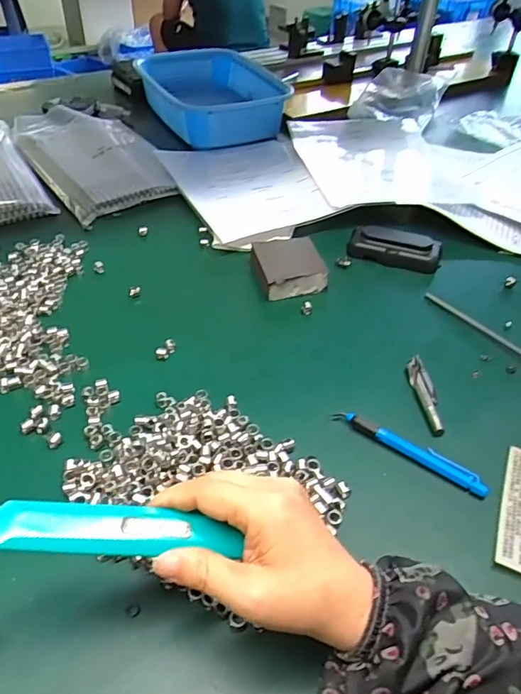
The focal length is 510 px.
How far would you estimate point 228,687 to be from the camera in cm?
29.2

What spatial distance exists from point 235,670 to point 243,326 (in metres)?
0.31

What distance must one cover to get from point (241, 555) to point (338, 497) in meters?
0.13

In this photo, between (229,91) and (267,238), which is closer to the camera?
(267,238)

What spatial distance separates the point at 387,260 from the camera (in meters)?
0.61

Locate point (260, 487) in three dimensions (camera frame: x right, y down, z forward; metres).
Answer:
(0.000, 0.074, 0.269)

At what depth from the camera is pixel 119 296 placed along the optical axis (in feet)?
1.82

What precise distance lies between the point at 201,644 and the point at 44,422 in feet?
0.69

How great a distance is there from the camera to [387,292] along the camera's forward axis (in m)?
0.58

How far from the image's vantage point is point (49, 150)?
787 mm

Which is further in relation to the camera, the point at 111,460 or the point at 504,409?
the point at 504,409

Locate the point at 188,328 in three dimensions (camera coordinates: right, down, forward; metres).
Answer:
(-0.074, -0.019, 0.526)

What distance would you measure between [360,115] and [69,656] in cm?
90.1

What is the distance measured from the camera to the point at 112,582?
1.076ft

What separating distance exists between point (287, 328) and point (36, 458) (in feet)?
0.85

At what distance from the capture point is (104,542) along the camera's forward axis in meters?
0.26

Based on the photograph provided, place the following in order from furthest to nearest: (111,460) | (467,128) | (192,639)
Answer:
(467,128) → (111,460) → (192,639)

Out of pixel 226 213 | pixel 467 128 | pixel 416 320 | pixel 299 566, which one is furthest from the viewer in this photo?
pixel 467 128

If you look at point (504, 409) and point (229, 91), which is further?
point (229, 91)

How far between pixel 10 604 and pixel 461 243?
0.60 metres

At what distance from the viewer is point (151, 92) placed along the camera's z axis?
915 millimetres

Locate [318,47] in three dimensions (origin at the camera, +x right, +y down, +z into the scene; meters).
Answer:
(0.138, -0.715, 1.227)

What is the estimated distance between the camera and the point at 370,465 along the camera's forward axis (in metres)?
0.41
